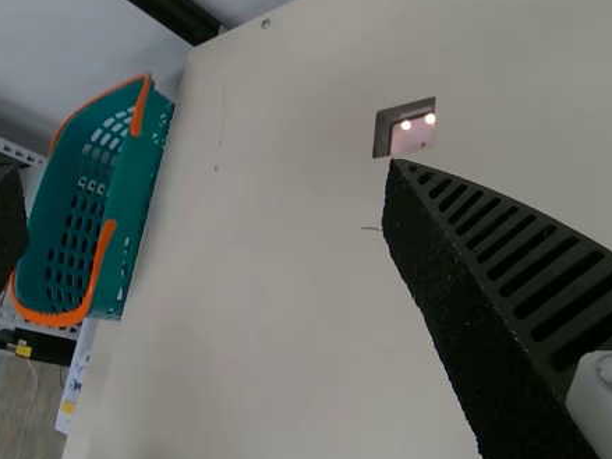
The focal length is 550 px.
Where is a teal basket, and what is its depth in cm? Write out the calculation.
Pixel: (73, 275)
Opposite edges: (58, 327), (119, 87)
Apparent span = √((119 - 58)² + (327 - 87)²) = 248 px
Physical span ≈ 38.6 cm
Distance from the camera = focal length × physical span / apparent span = 550 × 38.6 / 248 = 85.6 cm
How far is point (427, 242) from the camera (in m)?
0.09
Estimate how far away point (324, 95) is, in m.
0.59
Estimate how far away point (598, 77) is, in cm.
39.1
